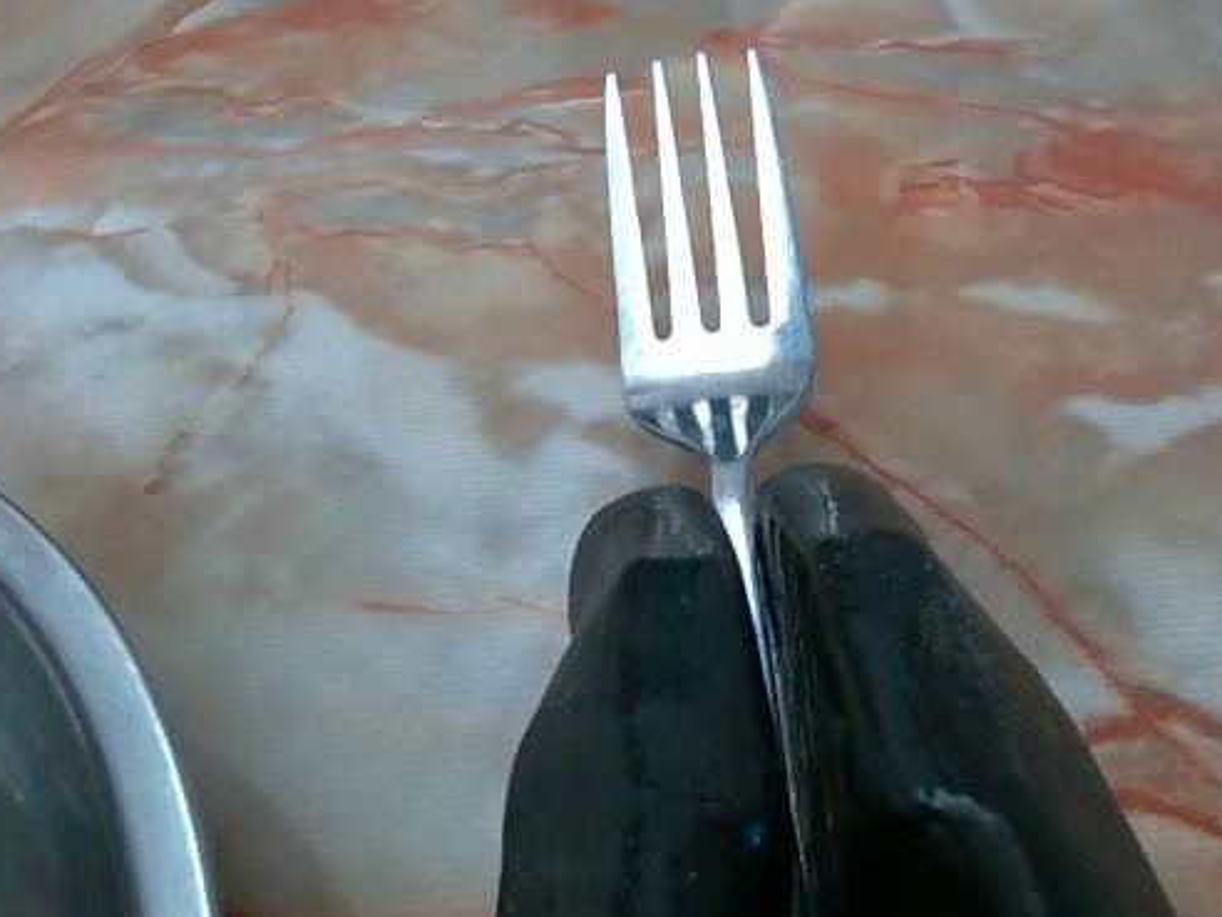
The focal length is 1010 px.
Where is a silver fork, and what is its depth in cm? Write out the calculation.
Pixel: (721, 388)
Endpoints: (623, 394), (814, 378)
Size in the image = sqrt((814 - 623)^2 + (394 - 378)^2) = 192 px
Real size: about 2.4 cm
Distance = focal length * real size / size in the image = 1010 * 2.4 / 192 = 12.6 cm
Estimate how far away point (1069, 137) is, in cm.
19.6
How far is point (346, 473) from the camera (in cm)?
14.7
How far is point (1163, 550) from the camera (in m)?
0.131
